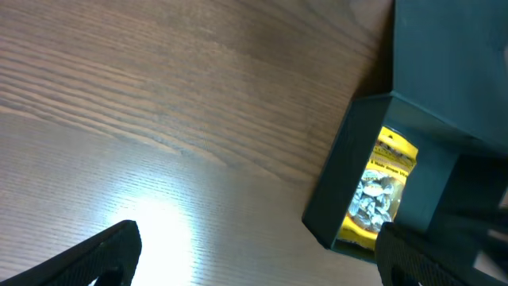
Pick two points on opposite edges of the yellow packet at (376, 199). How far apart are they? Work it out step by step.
True size: about 16.2 cm
Edges: (358, 244), (402, 136)
Apparent size = sqrt((402 - 358)^2 + (244 - 136)^2) = 117 px
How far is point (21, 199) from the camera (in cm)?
29.6
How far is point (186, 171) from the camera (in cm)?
32.6
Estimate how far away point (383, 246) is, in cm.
9.0
